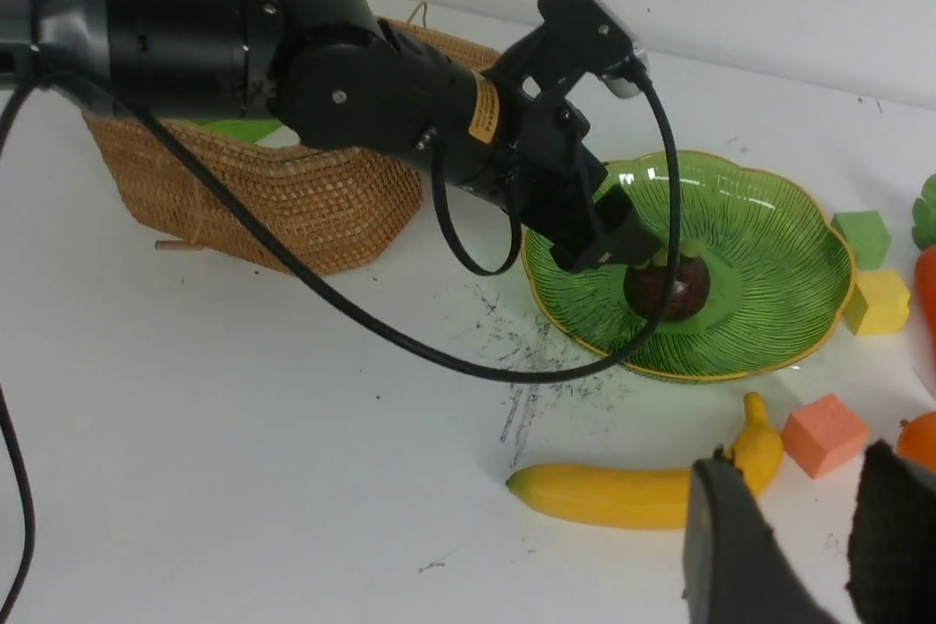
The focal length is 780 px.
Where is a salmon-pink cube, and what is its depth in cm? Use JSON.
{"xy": [824, 434], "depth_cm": 49.7}
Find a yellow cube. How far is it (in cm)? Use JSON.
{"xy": [874, 313], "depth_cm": 57.0}
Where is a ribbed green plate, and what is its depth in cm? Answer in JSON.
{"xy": [778, 258], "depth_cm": 62.8}
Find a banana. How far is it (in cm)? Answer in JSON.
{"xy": [589, 495], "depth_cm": 48.1}
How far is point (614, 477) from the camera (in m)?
0.49
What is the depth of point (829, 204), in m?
0.67
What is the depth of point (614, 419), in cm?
55.4
